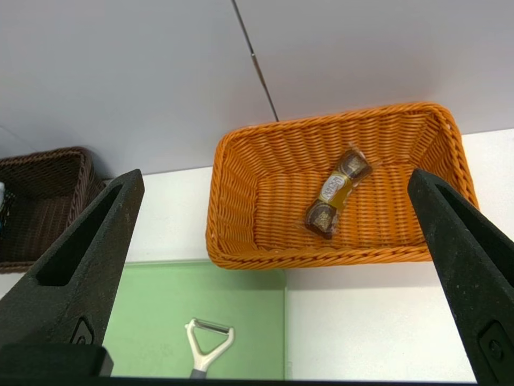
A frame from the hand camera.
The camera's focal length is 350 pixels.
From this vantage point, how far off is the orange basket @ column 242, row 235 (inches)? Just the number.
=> 18.6
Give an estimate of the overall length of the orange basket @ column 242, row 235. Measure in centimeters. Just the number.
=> 29.6
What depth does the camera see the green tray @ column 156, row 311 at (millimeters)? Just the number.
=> 494
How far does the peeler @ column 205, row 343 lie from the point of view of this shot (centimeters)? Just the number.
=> 45.2
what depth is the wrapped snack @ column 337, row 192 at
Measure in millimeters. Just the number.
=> 438
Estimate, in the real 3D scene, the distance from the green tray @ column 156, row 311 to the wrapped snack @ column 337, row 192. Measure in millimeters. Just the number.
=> 301
